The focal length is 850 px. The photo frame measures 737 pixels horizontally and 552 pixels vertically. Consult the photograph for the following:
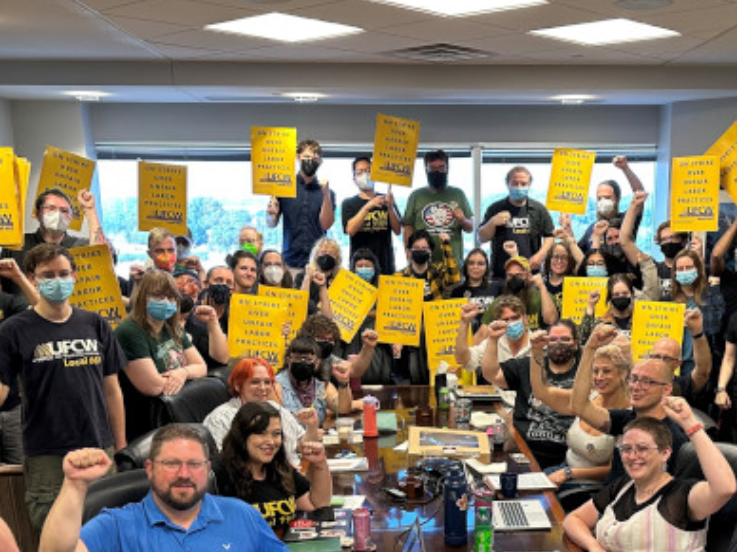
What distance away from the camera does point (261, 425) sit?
334cm

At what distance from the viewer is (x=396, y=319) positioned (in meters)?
5.68

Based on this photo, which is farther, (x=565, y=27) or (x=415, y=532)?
(x=565, y=27)

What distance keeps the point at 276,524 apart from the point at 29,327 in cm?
166

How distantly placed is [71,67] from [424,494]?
566cm

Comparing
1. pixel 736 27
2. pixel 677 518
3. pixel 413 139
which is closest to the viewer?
pixel 677 518

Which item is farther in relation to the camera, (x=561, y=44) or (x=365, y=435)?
(x=561, y=44)

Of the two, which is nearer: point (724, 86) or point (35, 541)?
point (35, 541)

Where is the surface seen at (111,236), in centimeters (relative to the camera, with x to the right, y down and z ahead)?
(-285, -44, 1002)

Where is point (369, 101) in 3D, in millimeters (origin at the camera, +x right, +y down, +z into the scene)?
(29, -1857, 9187)

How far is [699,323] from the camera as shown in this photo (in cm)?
499

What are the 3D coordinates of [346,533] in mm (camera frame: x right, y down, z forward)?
(-80, 998, 3294)

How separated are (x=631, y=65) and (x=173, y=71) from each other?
4038mm

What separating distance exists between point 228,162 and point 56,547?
7591mm

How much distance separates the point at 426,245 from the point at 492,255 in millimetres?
1347

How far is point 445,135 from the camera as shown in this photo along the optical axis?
31.3ft

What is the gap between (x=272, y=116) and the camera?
31.5 feet

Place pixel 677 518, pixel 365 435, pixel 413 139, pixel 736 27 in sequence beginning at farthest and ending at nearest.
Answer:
pixel 413 139 > pixel 736 27 > pixel 365 435 > pixel 677 518

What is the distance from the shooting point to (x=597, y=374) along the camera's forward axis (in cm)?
415

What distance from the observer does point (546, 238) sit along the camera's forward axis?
7364mm

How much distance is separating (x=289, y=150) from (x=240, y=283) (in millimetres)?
1157

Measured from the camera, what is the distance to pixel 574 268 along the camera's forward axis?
683 cm

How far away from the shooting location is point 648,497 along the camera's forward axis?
3.19m
